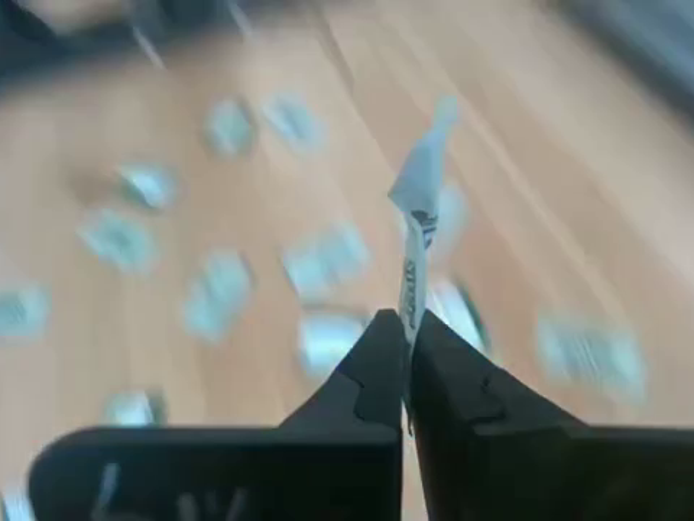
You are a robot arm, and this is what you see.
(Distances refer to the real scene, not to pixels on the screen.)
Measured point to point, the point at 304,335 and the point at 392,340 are 251 mm apart.
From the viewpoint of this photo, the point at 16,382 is 334 mm away.
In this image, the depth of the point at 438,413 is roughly 70 mm.
